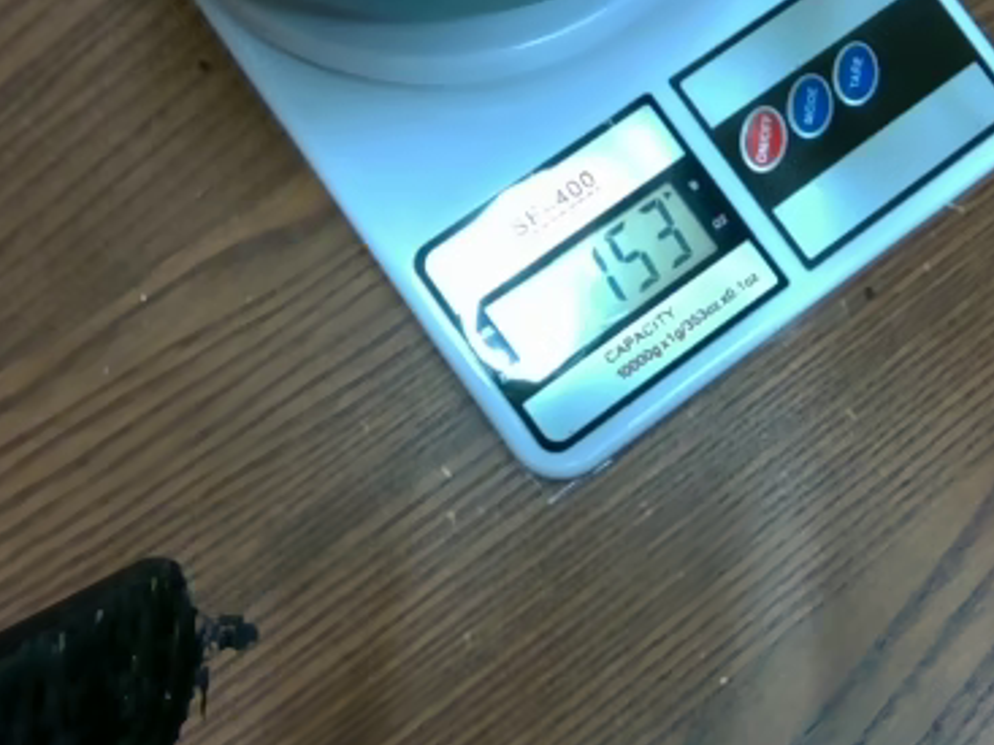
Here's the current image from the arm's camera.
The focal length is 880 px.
The fingertips would draw even with the display after a forward move of 11 cm.
The along-axis distance from the fingertips to the scale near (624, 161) works out to 13 cm.
